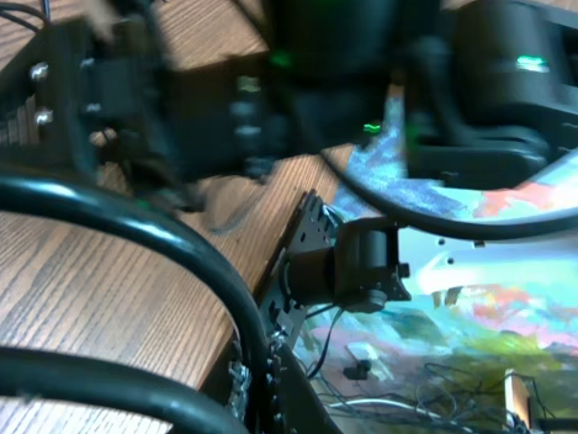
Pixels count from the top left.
which nearer the spot at pixel (x=428, y=90) or the spot at pixel (x=552, y=329) - The spot at pixel (x=428, y=90)
sensor-to-spot at pixel (x=382, y=252) distance - 378 millimetres
distant one of the spot at pixel (x=26, y=332), the spot at pixel (x=556, y=85) - The spot at pixel (x=26, y=332)
camera-nearest of the spot at pixel (x=314, y=263) and the spot at pixel (x=28, y=202) - The spot at pixel (x=28, y=202)
3D dist the spot at pixel (x=28, y=202) to the spot at pixel (x=26, y=332) - 284 millimetres
d(the spot at pixel (x=314, y=263), the spot at pixel (x=552, y=329)) - 1141 millimetres
Euclidean the spot at pixel (x=428, y=90)–the spot at pixel (x=382, y=252) - 226 millimetres
